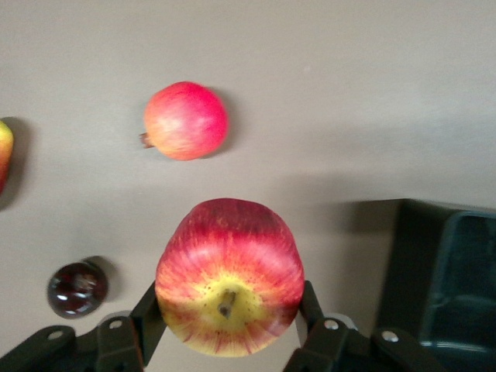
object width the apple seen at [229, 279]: 0.066 metres
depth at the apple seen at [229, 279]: 0.127 metres
